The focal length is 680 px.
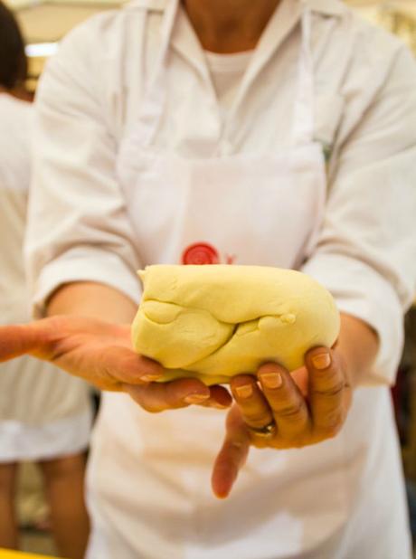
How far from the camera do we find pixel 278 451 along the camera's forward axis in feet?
3.37

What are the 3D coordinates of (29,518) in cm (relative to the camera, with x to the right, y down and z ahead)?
(-65, 87, 245)

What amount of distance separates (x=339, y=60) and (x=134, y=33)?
0.33m

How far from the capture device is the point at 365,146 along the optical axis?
987mm

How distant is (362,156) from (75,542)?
147 cm

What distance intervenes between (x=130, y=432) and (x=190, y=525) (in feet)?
0.56

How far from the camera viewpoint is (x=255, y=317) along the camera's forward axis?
0.61m

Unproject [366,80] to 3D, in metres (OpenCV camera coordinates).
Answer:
(0.24, -0.29, 1.00)

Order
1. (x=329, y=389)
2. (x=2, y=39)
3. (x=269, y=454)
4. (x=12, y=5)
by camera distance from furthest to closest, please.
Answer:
(x=12, y=5)
(x=2, y=39)
(x=269, y=454)
(x=329, y=389)

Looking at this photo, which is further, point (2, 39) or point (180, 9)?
point (2, 39)

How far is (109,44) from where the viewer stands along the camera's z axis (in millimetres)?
1079

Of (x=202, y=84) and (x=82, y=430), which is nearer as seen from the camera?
(x=202, y=84)

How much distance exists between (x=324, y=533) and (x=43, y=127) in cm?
77

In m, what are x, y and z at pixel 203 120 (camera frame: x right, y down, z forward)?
(-0.01, -0.24, 1.04)

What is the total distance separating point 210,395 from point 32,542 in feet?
6.42

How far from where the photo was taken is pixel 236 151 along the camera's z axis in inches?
41.0

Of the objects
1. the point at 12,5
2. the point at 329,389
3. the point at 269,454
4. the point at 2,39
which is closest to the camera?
the point at 329,389

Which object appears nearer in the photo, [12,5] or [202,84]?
[202,84]

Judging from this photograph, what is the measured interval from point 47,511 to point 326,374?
2148 mm

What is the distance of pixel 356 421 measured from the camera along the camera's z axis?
1.07m

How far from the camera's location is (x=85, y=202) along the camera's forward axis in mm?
1005

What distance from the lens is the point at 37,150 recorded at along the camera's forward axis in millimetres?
1078

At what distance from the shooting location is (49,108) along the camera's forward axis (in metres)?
1.07
